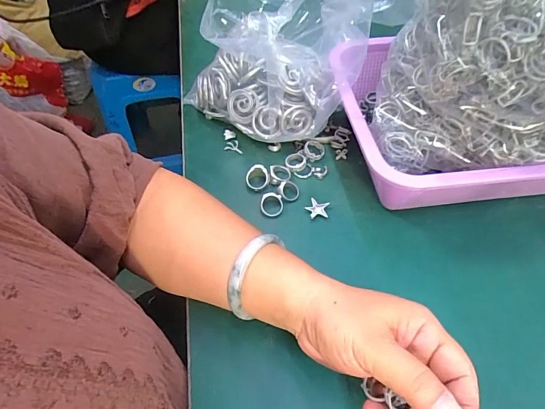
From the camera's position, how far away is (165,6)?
2.601ft

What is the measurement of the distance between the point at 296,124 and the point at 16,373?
0.325 metres

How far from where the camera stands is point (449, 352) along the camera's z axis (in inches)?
8.32

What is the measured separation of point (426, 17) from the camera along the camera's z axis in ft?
1.008

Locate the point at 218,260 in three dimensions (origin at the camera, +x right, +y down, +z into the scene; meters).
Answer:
(-0.041, 0.042, 0.269)

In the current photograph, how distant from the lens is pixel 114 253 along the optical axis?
274 mm

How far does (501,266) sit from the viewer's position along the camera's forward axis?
33.6cm

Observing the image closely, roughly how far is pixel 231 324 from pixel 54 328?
15.2 centimetres

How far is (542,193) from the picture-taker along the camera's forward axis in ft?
1.244

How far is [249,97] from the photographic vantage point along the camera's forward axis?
40.6 cm

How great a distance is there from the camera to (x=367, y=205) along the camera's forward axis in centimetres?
37.5

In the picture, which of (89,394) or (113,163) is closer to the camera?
(89,394)

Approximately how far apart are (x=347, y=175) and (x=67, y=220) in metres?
0.277

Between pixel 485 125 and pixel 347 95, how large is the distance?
0.117 metres

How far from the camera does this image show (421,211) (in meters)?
0.368

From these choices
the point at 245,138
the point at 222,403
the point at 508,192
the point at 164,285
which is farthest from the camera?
the point at 245,138

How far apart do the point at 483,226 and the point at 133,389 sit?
336mm

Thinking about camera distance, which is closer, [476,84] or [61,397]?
[61,397]

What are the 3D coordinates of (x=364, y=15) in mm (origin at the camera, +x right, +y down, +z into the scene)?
(136, -280, 535)

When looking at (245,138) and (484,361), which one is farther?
(245,138)

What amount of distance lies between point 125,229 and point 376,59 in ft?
1.108

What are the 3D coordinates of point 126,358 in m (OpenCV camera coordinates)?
(-0.082, 0.087, 0.205)

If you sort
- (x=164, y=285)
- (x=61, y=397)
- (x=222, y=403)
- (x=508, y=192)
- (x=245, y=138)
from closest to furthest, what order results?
(x=61, y=397)
(x=222, y=403)
(x=164, y=285)
(x=508, y=192)
(x=245, y=138)
